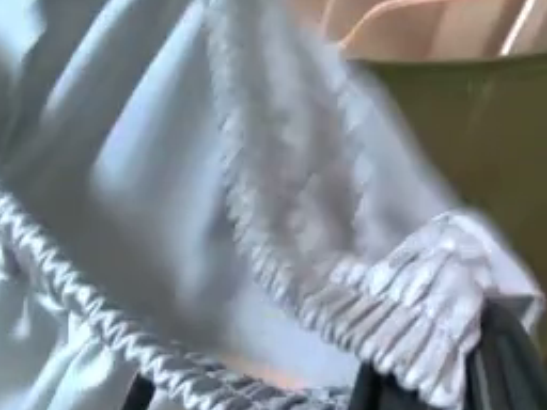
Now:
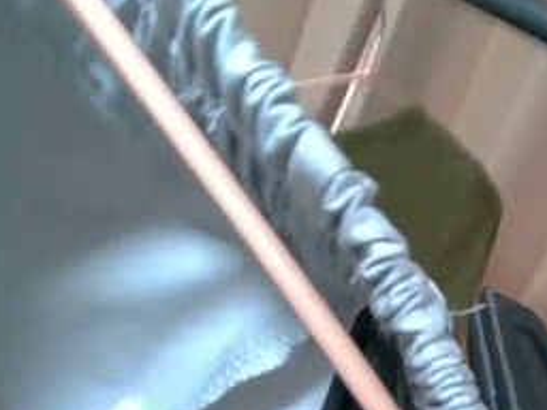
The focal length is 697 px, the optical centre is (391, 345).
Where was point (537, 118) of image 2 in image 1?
out of view
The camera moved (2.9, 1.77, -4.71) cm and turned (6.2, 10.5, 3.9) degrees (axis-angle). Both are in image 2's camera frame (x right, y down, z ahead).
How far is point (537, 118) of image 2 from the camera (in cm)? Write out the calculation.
Same point in image 1: out of view, so can't triangulate
Depth by eye ≈ 59.1 cm
